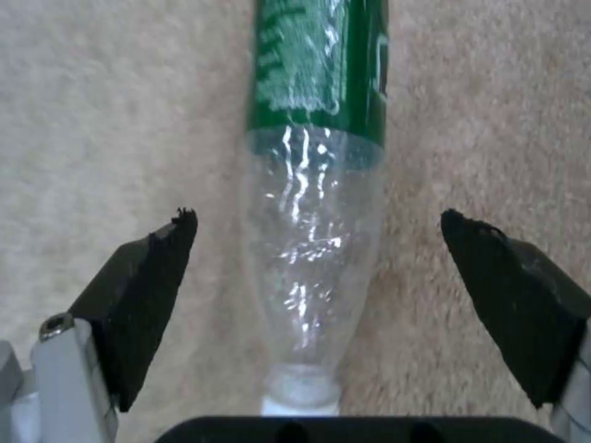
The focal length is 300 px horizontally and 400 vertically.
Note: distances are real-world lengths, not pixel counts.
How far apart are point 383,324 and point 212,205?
0.101 meters

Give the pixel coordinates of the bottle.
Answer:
[311, 203]

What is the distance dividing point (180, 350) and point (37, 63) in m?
0.152

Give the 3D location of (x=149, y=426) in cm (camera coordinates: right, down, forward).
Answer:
(-7.6, 8.0, 15.4)

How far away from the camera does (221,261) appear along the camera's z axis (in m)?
0.159

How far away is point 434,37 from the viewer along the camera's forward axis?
0.536ft

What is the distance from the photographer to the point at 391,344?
15.2 centimetres

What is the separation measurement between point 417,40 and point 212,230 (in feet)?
0.447

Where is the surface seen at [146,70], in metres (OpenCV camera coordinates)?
(-0.086, -0.065, 0.170)

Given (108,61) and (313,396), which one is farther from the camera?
(108,61)

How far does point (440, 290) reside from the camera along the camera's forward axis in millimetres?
153

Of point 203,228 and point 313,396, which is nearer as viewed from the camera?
point 313,396

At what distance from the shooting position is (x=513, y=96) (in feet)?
0.520

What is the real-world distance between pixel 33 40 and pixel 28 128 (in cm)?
4.0

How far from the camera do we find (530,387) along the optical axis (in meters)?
0.082

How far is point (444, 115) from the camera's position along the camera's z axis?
160 mm

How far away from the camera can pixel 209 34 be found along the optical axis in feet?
0.559
